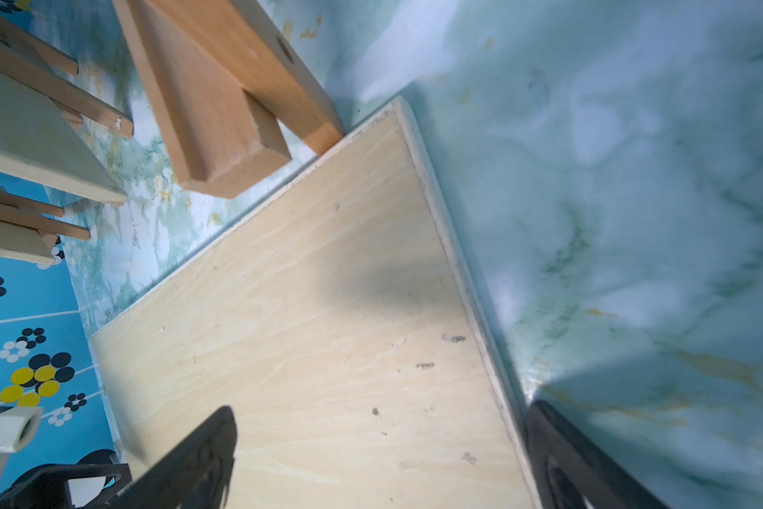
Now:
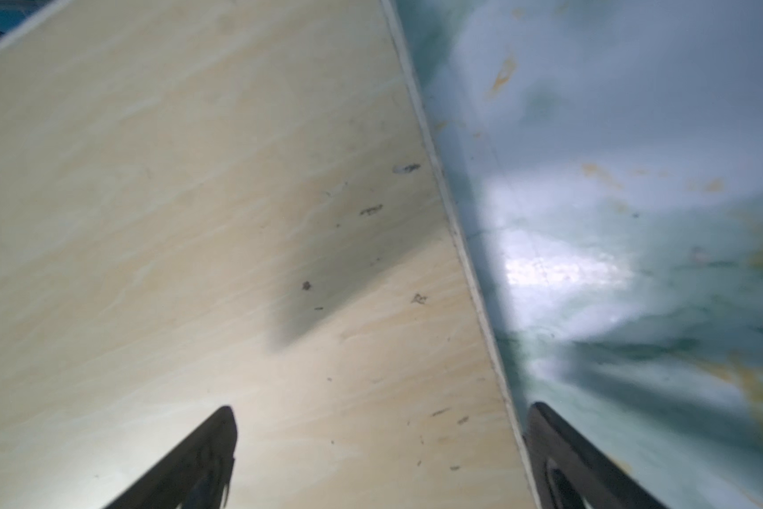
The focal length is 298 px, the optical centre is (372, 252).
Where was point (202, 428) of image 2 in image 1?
on the gripper
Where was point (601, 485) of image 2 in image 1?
on the gripper
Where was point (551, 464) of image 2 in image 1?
on the gripper
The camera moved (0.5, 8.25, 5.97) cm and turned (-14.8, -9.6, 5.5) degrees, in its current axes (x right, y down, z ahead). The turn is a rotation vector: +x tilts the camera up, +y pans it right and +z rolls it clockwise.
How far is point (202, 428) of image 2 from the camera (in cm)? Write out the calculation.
Same point in image 1: it moves with the camera, so can't triangulate
Depth by eye ≈ 8.6 cm
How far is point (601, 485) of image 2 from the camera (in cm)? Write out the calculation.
Same point in image 1: it moves with the camera, so can't triangulate
Depth by eye ≈ 6.0 cm
